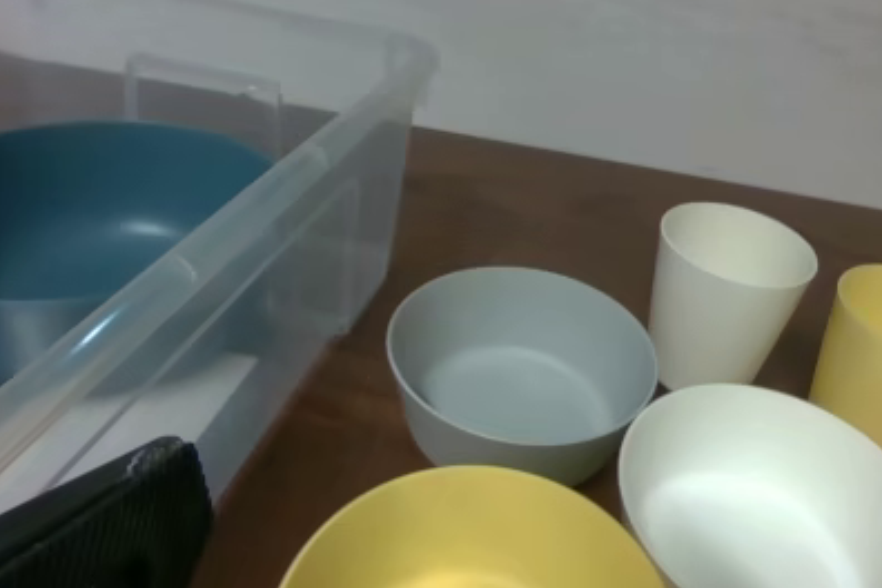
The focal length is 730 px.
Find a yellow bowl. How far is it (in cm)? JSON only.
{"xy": [471, 557], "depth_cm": 26.2}
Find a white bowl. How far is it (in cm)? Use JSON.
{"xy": [758, 482], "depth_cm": 31.9}
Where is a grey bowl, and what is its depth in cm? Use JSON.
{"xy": [520, 353], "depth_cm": 38.0}
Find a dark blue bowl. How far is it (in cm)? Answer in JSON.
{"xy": [10, 226], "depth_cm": 35.2}
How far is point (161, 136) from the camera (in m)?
0.383
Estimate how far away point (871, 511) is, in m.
0.287
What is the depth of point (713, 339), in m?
0.342
